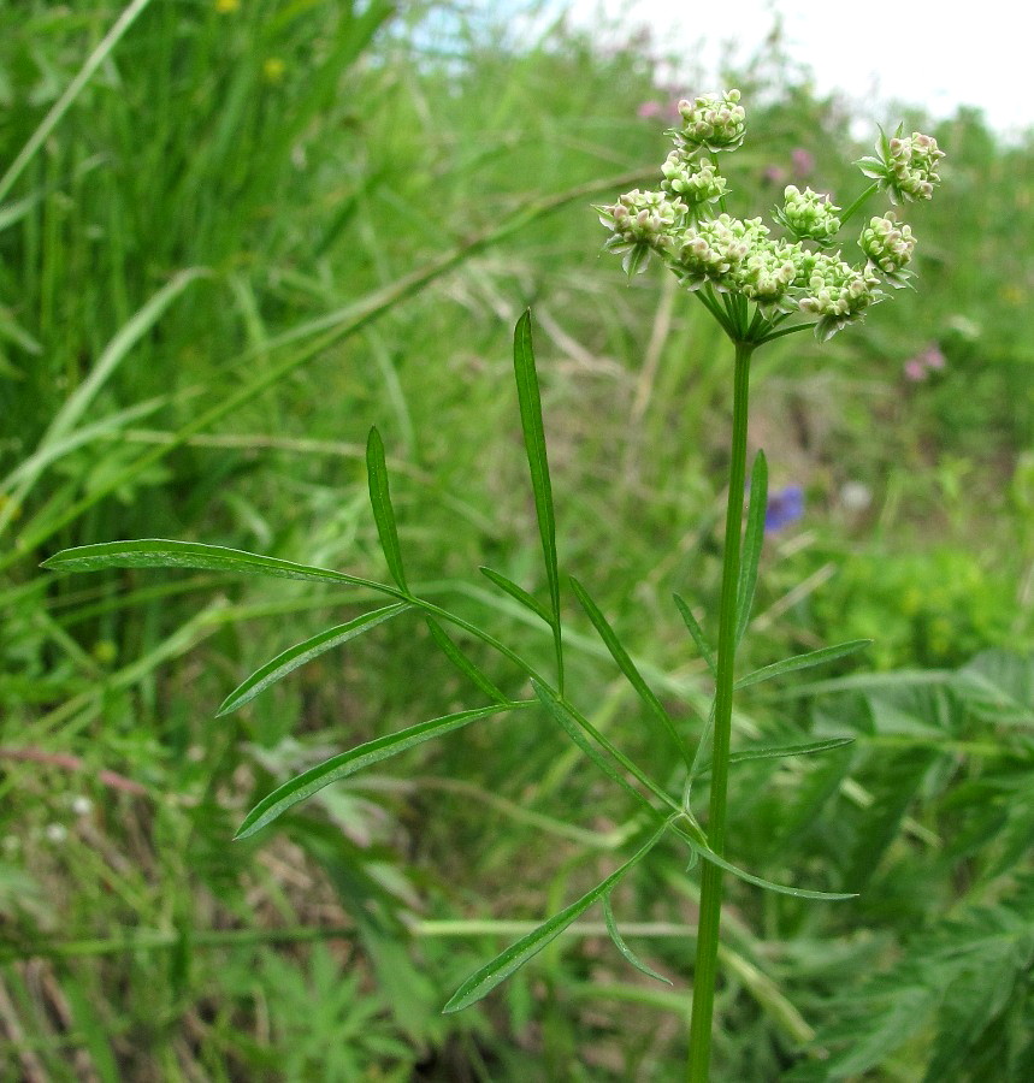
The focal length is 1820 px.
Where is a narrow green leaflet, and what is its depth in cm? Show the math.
Pixel: (539, 471)
Edges: (521, 315), (561, 691)
Size in pixels = √((561 - 521)² + (691 - 315)²) = 378 px
Real size ≈ 4.3 cm
Distance = focal length × real size / size in pixels = 1820 × 4.3 / 378 = 20.7 cm
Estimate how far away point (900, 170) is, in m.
0.21
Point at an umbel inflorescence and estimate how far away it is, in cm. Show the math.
Pixel: (750, 247)
Edges: (596, 208), (914, 244)
Size in pixels = √((914 - 596)² + (244 - 208)²) = 320 px
Real size ≈ 3.6 cm
Distance = focal length × real size / size in pixels = 1820 × 3.6 / 320 = 20.5 cm
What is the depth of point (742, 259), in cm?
20.0
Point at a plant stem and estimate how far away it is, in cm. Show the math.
Pixel: (724, 733)
Edges: (699, 1082), (742, 342)
Size in pixels = √((742 - 699)² + (1082 - 342)²) = 741 px
Real size ≈ 8.5 cm
Distance = focal length × real size / size in pixels = 1820 × 8.5 / 741 = 20.9 cm
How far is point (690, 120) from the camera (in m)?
0.21
